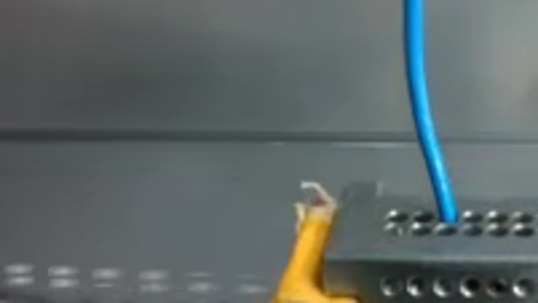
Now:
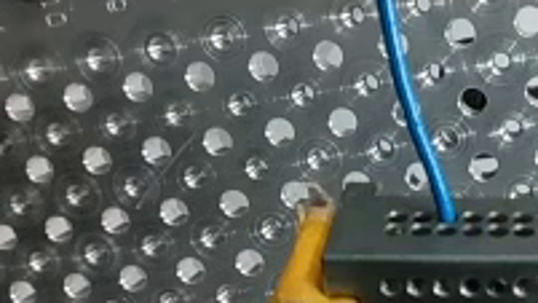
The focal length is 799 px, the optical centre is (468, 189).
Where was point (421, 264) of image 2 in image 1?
moved
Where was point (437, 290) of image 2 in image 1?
moved
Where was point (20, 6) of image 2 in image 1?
out of view
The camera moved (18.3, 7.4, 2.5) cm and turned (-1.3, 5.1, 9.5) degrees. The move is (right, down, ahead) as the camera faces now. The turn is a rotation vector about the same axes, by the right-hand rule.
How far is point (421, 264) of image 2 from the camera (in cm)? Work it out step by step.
Same point in image 1: it moved, so can't triangulate
Depth by eye ≈ 11.2 cm
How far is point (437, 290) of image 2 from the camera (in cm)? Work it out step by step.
Same point in image 1: it moved, so can't triangulate
Depth by eye ≈ 11.4 cm
